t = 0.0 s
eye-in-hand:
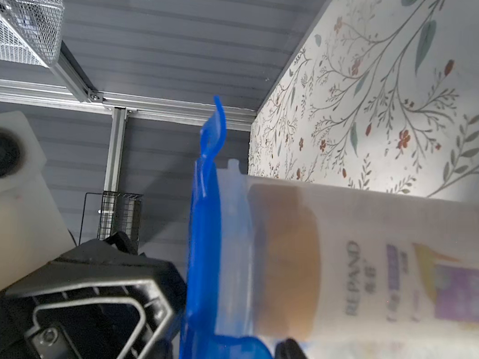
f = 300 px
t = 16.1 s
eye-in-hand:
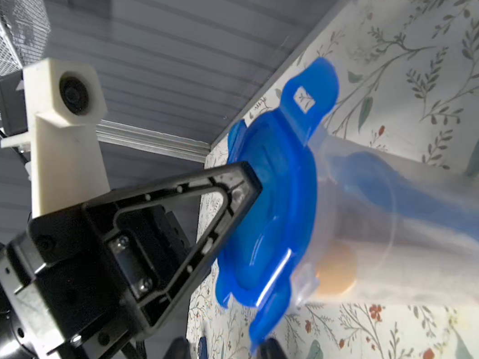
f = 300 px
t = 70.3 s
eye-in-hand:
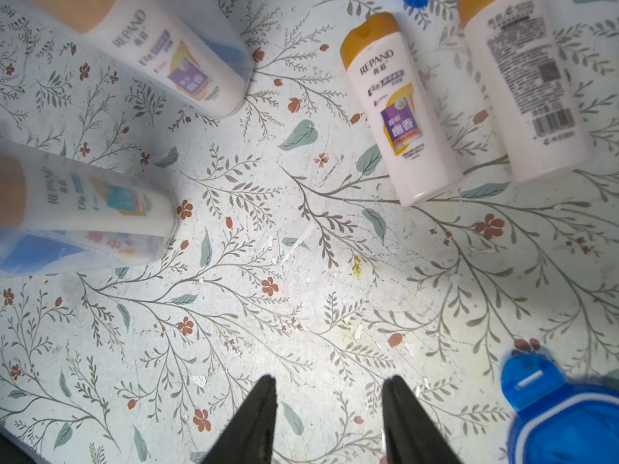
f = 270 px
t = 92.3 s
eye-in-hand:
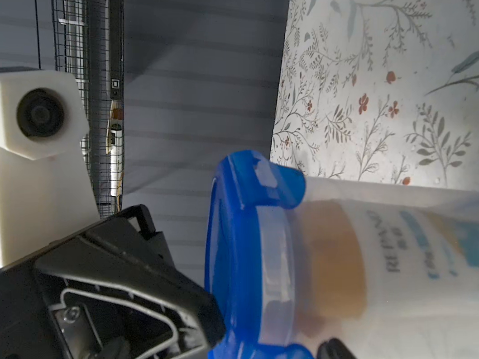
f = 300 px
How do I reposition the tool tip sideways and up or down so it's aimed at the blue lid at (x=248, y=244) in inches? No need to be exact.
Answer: 0 in right, 1 in up
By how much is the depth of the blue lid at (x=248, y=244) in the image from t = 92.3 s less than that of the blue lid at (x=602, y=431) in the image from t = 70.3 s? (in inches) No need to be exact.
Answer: 2 in
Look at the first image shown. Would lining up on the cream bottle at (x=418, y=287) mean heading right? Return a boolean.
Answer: true
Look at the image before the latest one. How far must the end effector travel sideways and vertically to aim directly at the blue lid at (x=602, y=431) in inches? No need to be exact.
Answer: 6 in right, 3 in down
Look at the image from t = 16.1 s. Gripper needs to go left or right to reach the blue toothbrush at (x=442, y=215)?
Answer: right
